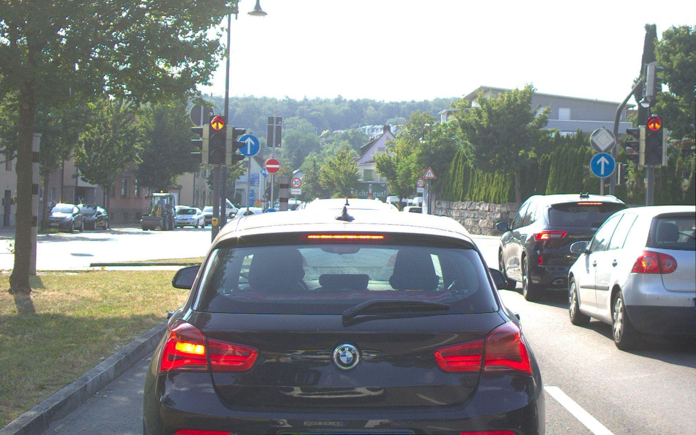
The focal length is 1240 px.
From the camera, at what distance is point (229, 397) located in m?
4.90

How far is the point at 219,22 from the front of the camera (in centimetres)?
1690

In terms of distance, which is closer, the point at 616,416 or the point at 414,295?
the point at 414,295

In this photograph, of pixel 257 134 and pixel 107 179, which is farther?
pixel 107 179

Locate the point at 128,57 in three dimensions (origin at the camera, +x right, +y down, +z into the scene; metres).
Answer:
(-2.87, -2.04, 16.44)

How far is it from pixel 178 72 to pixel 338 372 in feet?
46.5

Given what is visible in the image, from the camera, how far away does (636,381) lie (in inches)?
423

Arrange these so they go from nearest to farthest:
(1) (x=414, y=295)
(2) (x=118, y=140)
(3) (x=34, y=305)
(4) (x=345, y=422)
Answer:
1. (4) (x=345, y=422)
2. (1) (x=414, y=295)
3. (3) (x=34, y=305)
4. (2) (x=118, y=140)

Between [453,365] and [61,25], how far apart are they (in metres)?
11.2

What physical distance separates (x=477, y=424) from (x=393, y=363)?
0.40m

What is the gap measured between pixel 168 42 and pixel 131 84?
1419 millimetres

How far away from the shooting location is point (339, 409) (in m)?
4.80

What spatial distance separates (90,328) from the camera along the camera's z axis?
13288 mm

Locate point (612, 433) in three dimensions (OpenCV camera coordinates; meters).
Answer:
(1.74, 1.43, 8.13)

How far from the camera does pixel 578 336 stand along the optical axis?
13976 mm

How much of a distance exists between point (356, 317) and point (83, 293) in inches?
550

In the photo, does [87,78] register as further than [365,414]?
Yes

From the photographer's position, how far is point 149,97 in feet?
58.2

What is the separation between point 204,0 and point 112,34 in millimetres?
1379

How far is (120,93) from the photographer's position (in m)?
19.5

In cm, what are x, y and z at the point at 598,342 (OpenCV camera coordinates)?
(275, 140, 1352)

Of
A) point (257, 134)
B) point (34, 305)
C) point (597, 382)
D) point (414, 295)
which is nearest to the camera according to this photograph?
point (414, 295)

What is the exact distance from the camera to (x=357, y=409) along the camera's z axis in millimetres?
4845
